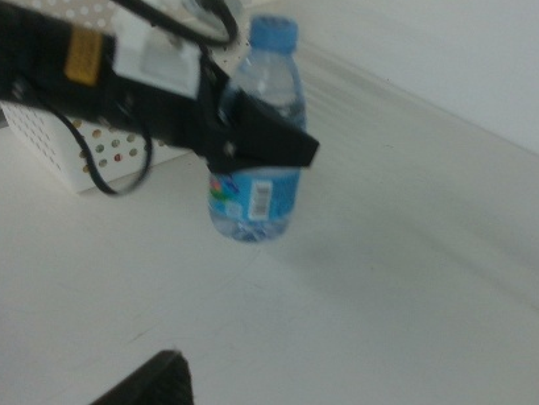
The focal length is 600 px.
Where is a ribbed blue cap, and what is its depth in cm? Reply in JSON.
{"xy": [272, 28], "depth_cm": 36.2}
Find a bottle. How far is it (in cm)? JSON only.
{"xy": [252, 193], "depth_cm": 40.1}
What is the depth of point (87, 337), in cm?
45.0
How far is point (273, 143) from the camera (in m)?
0.380
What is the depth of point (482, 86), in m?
0.715
